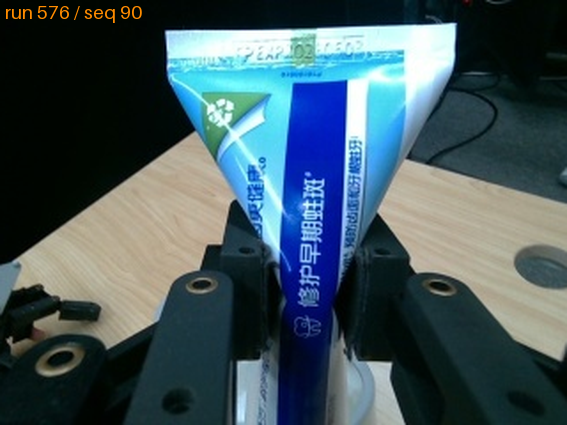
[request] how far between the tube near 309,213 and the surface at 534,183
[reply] 1.448 m
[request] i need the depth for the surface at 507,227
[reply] 0.387 m
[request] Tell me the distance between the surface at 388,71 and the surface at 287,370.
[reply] 0.067 m
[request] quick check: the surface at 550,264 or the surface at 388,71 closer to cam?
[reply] The surface at 388,71
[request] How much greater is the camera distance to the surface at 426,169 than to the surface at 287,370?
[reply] 0.384 m
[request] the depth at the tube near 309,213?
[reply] 0.079 m
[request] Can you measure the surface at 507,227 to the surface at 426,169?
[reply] 0.118 m
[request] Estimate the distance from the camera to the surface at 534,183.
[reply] 1.278 m
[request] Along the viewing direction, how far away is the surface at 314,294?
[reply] 0.083 m
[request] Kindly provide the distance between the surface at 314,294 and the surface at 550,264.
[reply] 0.370 m
